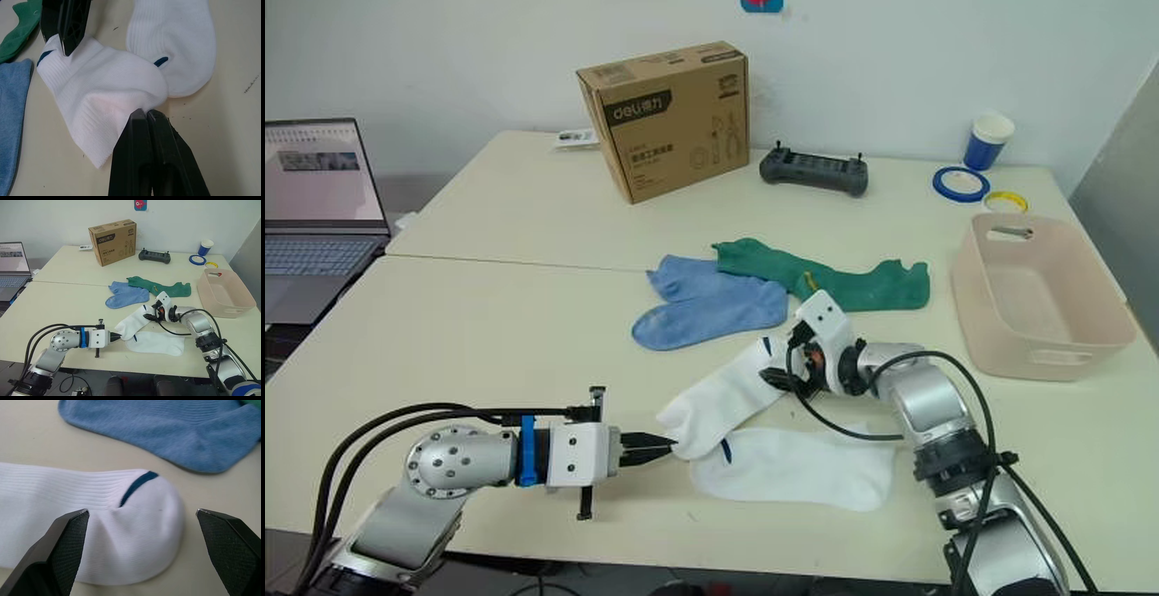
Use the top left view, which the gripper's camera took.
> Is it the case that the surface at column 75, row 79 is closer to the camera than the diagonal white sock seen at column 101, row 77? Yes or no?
no
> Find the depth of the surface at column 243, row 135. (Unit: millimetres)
The surface at column 243, row 135 sits about 93 millimetres away.
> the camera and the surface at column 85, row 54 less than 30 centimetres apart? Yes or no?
yes
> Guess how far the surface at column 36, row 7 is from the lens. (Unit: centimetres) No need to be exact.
Approximately 32 centimetres.
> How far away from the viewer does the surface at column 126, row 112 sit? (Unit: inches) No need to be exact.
Roughly 4 inches from the viewpoint.
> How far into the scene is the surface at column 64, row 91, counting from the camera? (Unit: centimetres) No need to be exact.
Around 16 centimetres.
